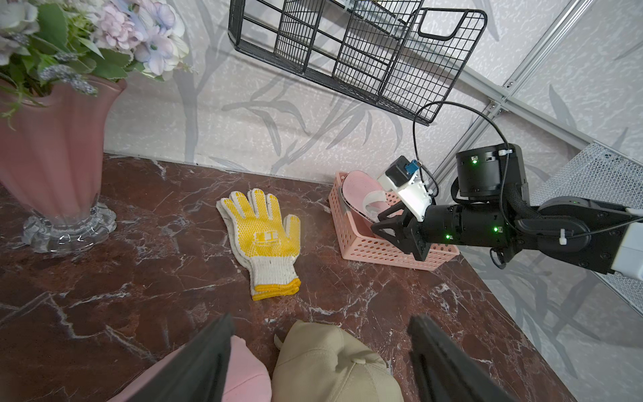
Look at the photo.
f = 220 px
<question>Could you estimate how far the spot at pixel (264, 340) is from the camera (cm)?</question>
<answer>32.3 cm</answer>
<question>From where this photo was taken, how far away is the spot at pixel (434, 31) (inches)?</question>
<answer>20.7 in</answer>
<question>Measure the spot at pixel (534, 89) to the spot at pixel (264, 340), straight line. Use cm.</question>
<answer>89.9 cm</answer>
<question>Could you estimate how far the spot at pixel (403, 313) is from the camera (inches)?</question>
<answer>17.9 in</answer>
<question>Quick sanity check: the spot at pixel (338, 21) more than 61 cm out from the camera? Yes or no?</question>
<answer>No</answer>
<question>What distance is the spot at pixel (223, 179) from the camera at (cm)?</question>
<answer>51.8 cm</answer>
